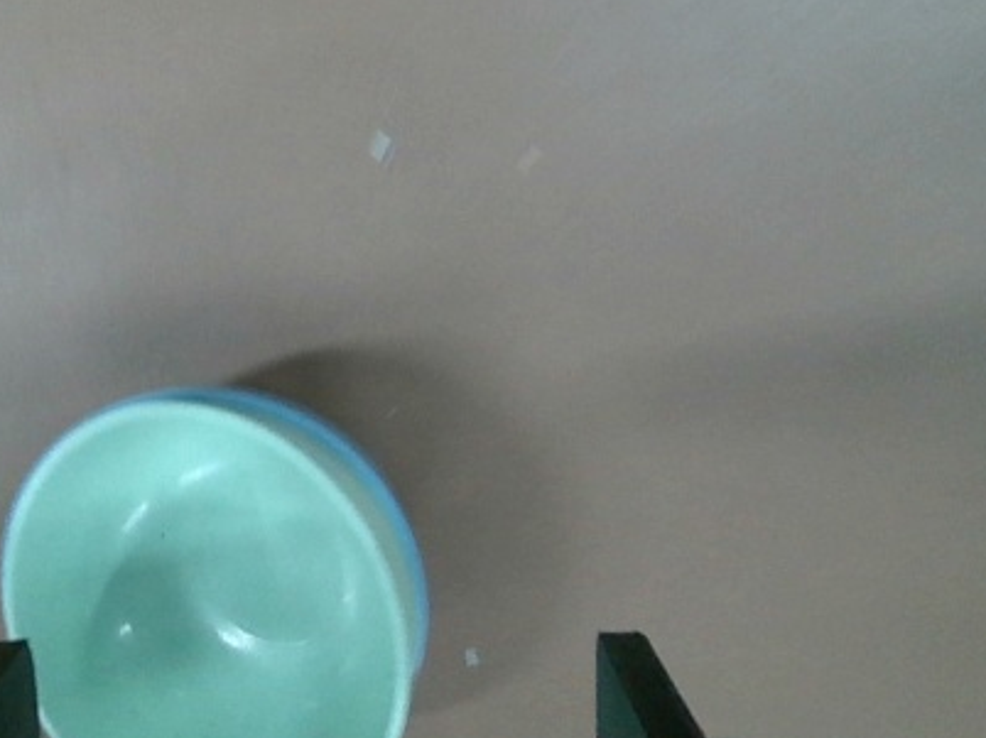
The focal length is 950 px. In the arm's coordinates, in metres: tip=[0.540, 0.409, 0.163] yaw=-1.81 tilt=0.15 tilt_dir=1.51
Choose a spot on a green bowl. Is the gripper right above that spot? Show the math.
Green bowl: at (214, 579)
Spot straight below the gripper: (418, 411)
Error right in the picture: about -0.070 m
Error up in the picture: about -0.057 m
Picture right, in the arm's axes = (cos(yaw), sin(yaw)) = (cos(-1.81), sin(-1.81)) = (-0.237, -0.972)
Picture up, in the arm's axes = (-sin(yaw), cos(yaw)) = (0.972, -0.237)
Move = error right * picture right + error up * picture up = -0.070 * (-0.237, -0.972) + (-0.057) * (0.972, -0.237) = (-0.039, 0.082) m
Target = tip + move = (0.540, 0.409) + (-0.039, 0.082) = (0.501, 0.491) m
Distance to move = sqrt((-0.039)^2 + 0.082^2) = 0.091 m
Lined up (within 0.02 m)? 0.091 >= 0.02, so no
